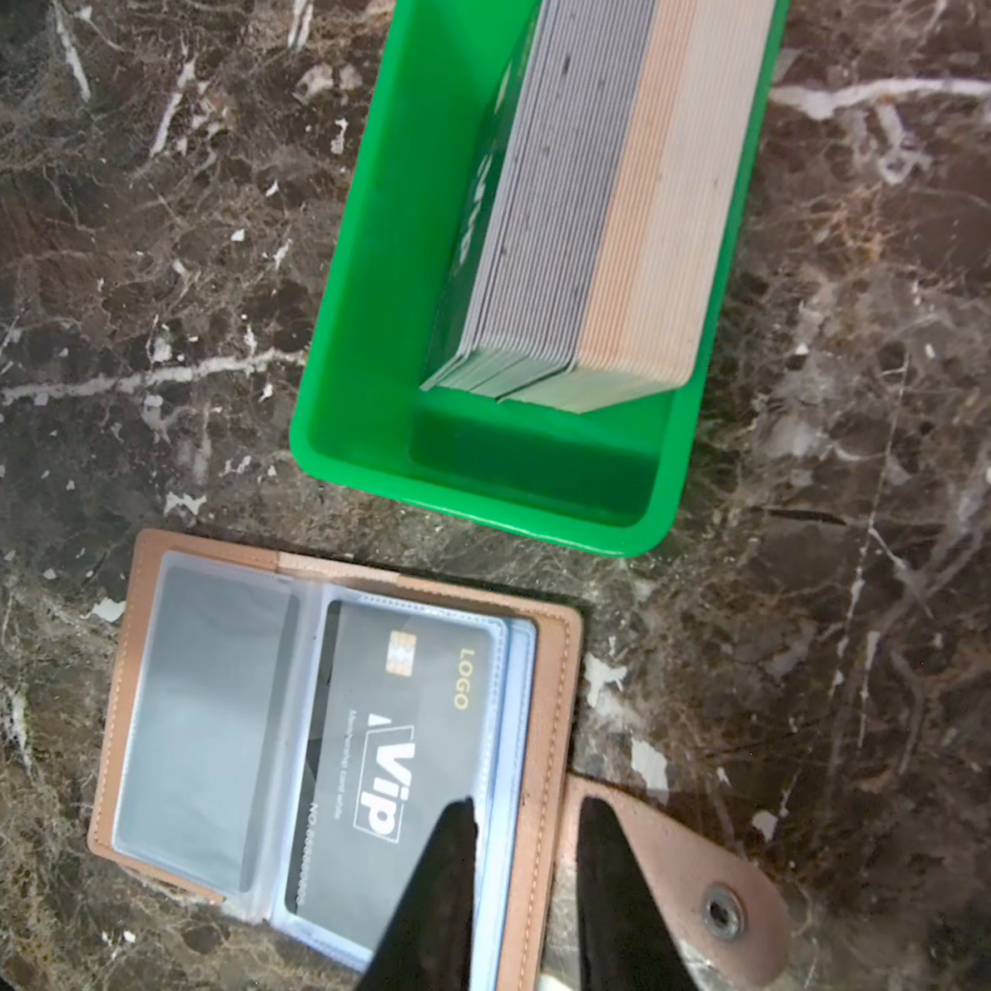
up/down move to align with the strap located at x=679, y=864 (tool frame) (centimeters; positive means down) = 4.0
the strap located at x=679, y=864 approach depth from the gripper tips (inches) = 0.8
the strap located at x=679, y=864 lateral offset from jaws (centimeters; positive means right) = 3.8
